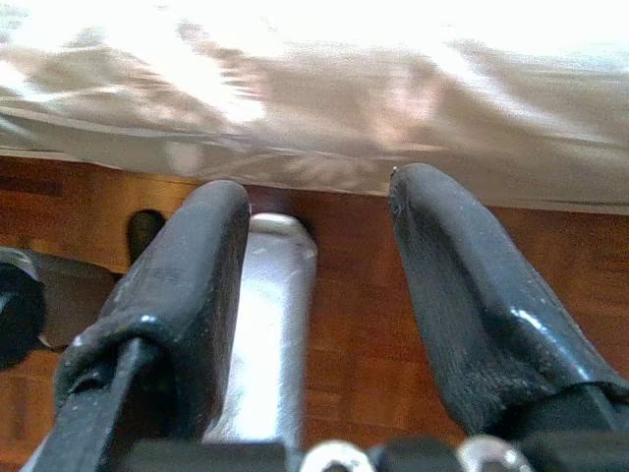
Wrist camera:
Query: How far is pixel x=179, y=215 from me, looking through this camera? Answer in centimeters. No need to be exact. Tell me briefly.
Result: Seen from the camera, pixel x=179, y=215 lies at a depth of 7 centimeters.
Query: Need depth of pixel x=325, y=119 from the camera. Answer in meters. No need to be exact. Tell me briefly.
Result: The z-distance from the camera to pixel x=325, y=119 is 0.26 meters.
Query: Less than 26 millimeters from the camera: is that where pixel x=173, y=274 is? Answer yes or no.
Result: No
